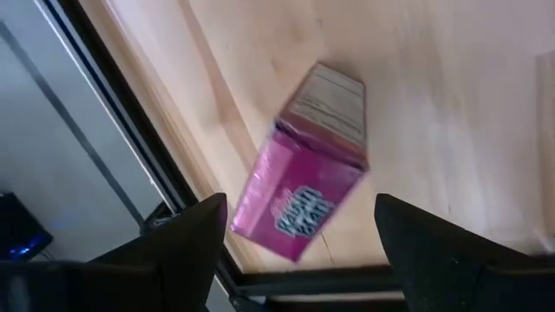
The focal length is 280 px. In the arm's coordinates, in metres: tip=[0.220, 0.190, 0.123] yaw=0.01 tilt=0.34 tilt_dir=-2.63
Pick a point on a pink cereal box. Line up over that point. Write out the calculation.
Pink cereal box: at (303, 185)
Spot straight below the gripper: (312, 188)
Gap right in the picture ≈ -0.004 m
Gap up in the picture ≈ 0.001 m
Picture right, in the arm's axes = (cos(yaw), sin(yaw)) = (cos(0.01), sin(0.01)) = (1.000, 0.010)
Picture up, in the arm's axes = (-sin(yaw), cos(yaw)) = (-0.010, 1.000)
Move = gap right × picture right + gap up × picture up = -0.004 × (1.000, 0.010) + 0.001 × (-0.010, 1.000) = (-0.004, 0.001) m
New position = tip + move = (0.220, 0.190) + (-0.004, 0.001) = (0.216, 0.191) m
Distance to move = √((-0.004)² + 0.001²) = 0.004 m
Lined up to begin with (within 0.02 m)? 0.004 < 0.02, so yes
